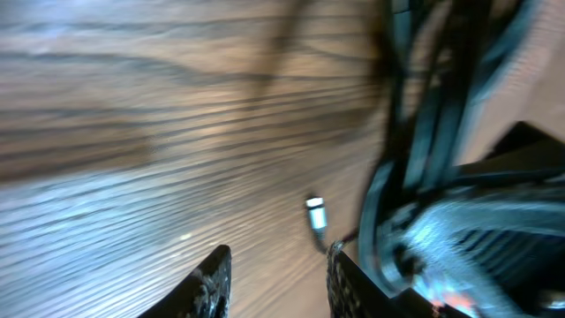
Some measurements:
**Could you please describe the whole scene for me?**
A brown surface with dark wood grain fills much of the view, and a small dark item with a pale, shiny end lies on it. On the right is a blurry, blue-grey and black object with curved, glossy parts. Two dark, ridged gripper tips reach in from the bottom edge.

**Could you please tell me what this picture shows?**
It shows a close view of a wood-grained surface with a small dark item with a pale, shiny end lying on it, a blurry blue-grey object on the right, and dark gripper tips at the bottom edge.

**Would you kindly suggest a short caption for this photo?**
Gripper above a wood-grained surface

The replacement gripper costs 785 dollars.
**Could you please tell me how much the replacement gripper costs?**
785 dollars

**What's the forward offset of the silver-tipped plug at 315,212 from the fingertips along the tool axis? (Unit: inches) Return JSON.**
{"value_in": 4}

